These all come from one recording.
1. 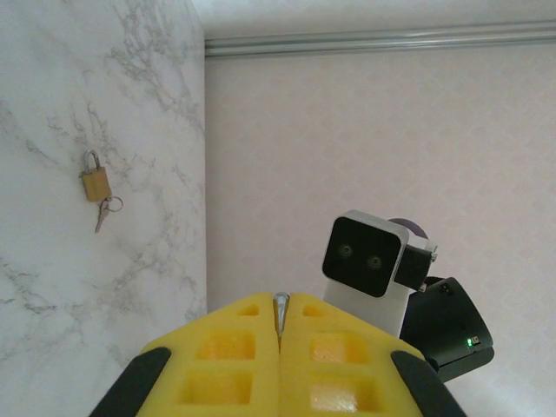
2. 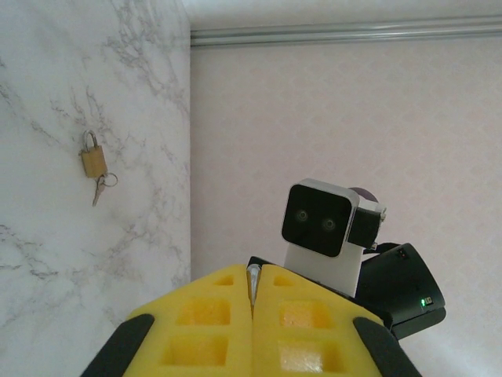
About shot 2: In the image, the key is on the left.
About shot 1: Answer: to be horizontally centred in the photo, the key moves right.
